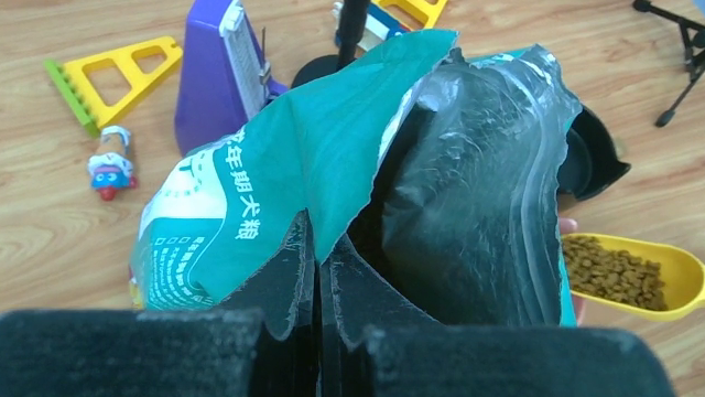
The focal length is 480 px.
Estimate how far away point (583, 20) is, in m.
0.63
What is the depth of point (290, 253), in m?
0.11
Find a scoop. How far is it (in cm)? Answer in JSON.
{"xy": [697, 287], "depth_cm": 34.0}
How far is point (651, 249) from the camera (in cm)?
37.2
